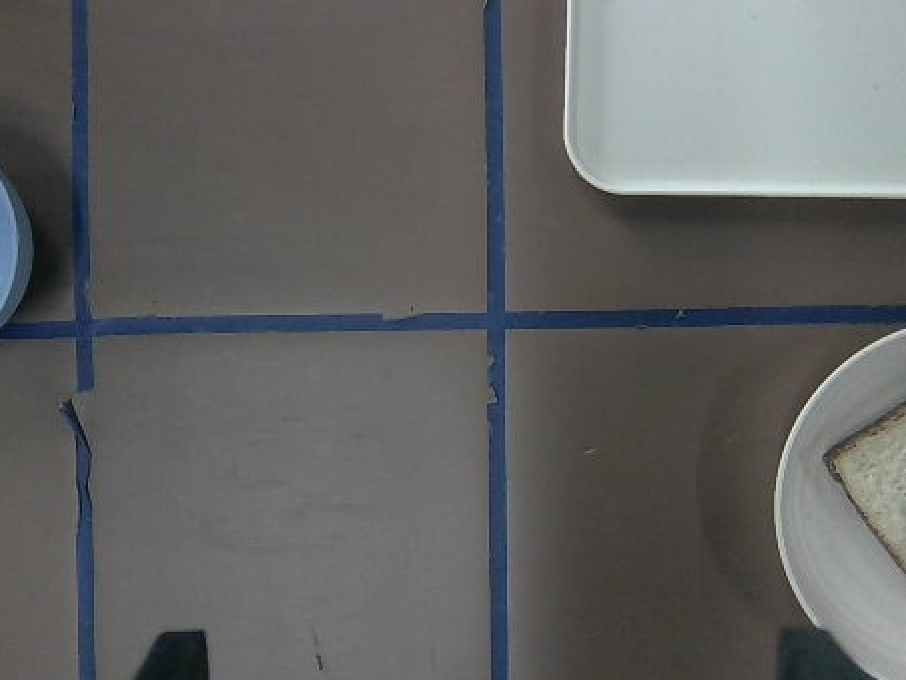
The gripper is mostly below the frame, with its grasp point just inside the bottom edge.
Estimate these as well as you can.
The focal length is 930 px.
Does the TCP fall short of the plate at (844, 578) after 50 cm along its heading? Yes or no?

No

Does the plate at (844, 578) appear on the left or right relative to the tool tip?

right

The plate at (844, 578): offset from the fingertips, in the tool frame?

Right 21.9 cm, then down 12.0 cm, then forward 33.2 cm

